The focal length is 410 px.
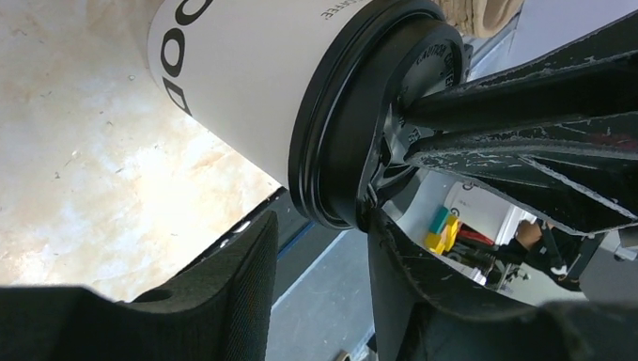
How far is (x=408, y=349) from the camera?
7.6 centimetres

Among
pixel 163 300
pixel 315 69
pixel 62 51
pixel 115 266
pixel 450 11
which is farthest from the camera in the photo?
pixel 450 11

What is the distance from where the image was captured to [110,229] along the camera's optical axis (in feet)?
0.681

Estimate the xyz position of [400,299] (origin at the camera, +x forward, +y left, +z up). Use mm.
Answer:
(82, -16, -24)

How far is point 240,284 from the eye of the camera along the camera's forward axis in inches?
3.20

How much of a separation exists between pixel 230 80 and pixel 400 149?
64 mm

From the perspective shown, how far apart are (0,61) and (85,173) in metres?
0.059

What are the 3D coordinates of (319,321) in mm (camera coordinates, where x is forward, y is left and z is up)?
(502, -1, -172)

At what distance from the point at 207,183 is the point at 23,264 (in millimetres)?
100

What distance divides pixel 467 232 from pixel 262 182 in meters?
0.766

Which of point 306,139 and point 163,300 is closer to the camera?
point 163,300

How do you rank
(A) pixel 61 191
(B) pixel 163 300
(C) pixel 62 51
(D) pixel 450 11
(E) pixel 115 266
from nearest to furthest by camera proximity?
(B) pixel 163 300, (C) pixel 62 51, (A) pixel 61 191, (E) pixel 115 266, (D) pixel 450 11

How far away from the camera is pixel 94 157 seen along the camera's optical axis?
0.600 feet

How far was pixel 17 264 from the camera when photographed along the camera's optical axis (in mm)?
177

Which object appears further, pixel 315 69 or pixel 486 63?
pixel 486 63

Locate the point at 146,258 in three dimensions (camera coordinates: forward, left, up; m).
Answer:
(0.236, 0.100, -0.045)

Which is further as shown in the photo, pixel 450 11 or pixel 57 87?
pixel 450 11

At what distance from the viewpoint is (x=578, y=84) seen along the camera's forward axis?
0.411 feet

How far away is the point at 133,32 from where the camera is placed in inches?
6.74

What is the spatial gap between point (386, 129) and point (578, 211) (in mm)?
86

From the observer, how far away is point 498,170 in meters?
0.143

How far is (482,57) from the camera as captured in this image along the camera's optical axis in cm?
58.6

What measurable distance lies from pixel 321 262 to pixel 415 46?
0.340 metres
